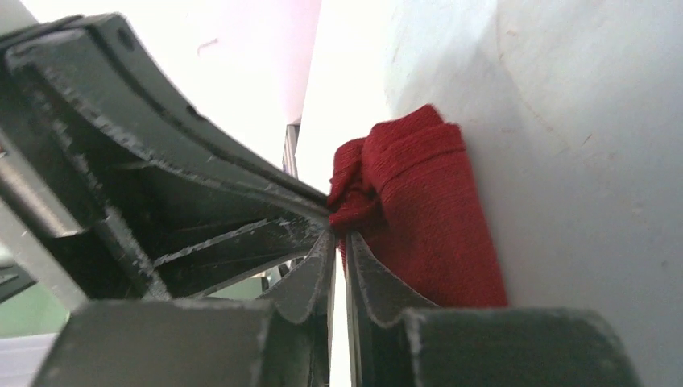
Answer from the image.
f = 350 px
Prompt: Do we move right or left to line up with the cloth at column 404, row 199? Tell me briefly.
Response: From what I can see, right.

